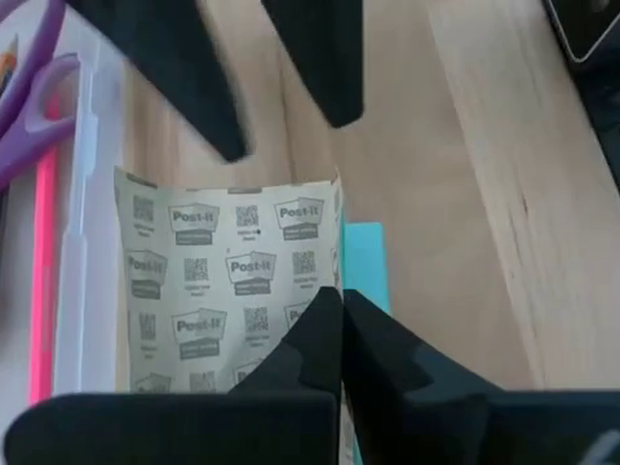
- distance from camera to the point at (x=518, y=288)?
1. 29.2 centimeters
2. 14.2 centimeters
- 2
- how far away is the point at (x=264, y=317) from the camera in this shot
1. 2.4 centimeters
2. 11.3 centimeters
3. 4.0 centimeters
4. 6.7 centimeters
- 2
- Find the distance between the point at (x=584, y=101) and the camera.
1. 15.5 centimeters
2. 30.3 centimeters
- 1
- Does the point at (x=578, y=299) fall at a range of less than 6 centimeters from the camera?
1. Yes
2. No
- 2
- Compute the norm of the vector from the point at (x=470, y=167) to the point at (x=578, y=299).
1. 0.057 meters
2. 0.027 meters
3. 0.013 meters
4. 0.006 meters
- 1
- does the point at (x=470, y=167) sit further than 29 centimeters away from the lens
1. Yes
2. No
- 2
